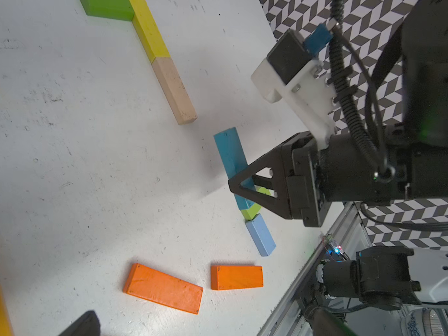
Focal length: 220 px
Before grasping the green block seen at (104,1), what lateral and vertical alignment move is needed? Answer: Left by 11.4 centimetres and up by 16.4 centimetres
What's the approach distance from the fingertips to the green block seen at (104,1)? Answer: Approximately 28.3 centimetres
